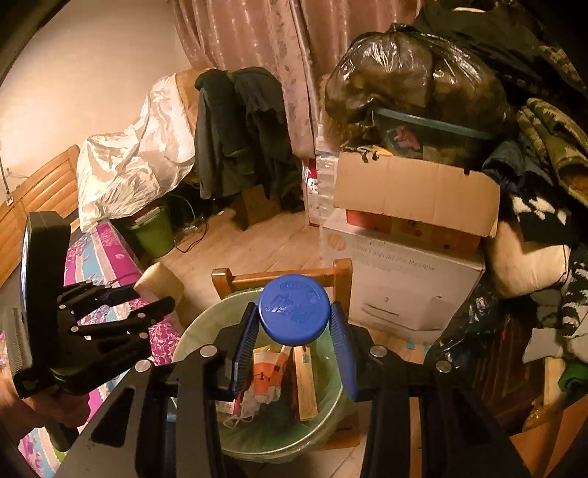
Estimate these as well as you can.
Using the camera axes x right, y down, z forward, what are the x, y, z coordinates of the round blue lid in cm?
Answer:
(0.1, 3.0, 12.0)
